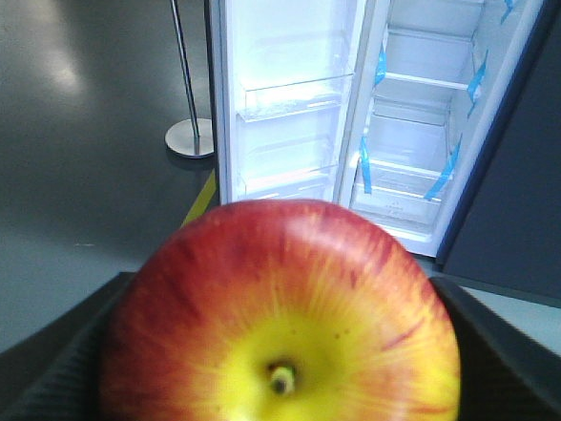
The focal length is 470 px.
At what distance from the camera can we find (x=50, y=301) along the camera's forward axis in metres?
1.501

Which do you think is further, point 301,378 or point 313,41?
point 313,41

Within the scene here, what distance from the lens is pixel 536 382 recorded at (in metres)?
0.073

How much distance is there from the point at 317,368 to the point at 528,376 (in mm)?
34

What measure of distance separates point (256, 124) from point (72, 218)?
37.82 inches

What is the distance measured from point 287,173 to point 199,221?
120.6 cm

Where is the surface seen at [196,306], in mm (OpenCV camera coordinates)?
(-15, 17, 85)

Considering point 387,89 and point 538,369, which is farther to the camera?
point 387,89

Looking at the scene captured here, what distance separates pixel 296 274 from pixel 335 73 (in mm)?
1095

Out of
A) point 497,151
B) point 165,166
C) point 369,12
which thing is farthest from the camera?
point 165,166

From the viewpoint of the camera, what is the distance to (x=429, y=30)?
1.563 metres

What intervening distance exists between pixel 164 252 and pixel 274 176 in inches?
47.16

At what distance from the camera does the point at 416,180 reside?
1503 millimetres

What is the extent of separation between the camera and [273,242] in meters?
0.088

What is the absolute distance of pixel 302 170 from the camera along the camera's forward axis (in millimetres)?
1315

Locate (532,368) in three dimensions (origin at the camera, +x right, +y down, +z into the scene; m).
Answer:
(0.041, 0.026, 0.078)

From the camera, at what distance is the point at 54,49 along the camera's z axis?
2.671m

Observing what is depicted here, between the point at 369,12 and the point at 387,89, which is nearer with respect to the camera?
the point at 369,12

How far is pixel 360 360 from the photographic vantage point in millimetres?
85

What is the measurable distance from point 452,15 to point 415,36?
129 millimetres

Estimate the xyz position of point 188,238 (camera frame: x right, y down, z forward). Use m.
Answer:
(-0.018, 0.005, 0.093)

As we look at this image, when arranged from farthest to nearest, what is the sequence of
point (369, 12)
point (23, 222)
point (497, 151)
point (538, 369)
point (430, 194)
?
point (23, 222) > point (430, 194) > point (497, 151) > point (369, 12) > point (538, 369)

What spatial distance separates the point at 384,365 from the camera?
84 millimetres
